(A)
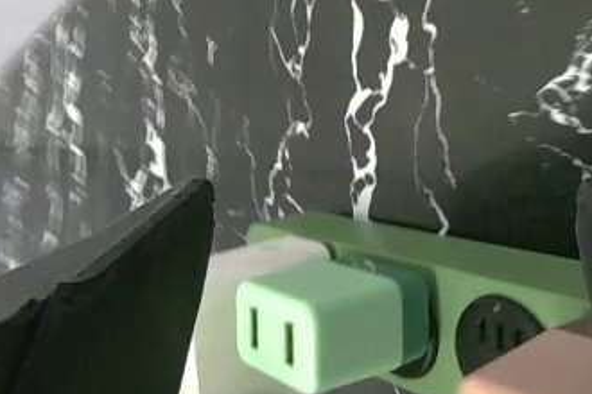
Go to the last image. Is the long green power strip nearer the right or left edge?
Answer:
right
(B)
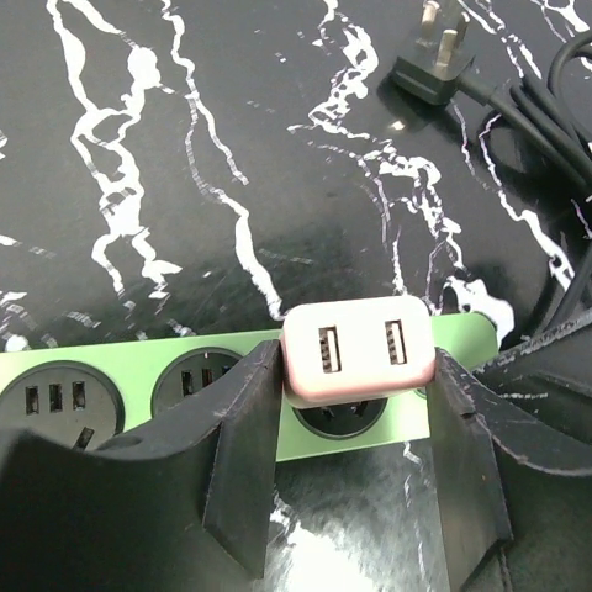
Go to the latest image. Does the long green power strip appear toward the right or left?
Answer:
left
